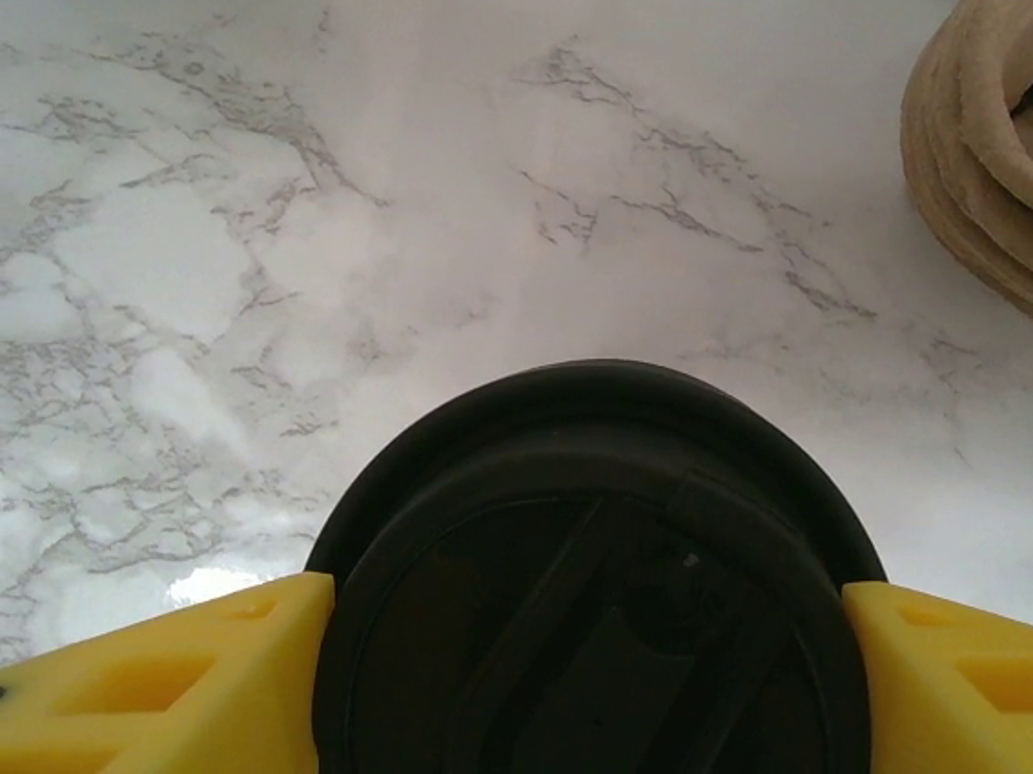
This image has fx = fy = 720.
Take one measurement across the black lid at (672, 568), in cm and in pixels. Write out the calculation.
Actual size ≈ 7.4 cm
Endpoints: (308, 568), (879, 568)
Size in pixels = 879 − 308 = 571 px
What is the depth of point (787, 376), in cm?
21.3
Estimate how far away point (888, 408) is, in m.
0.21
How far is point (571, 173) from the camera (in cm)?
21.5
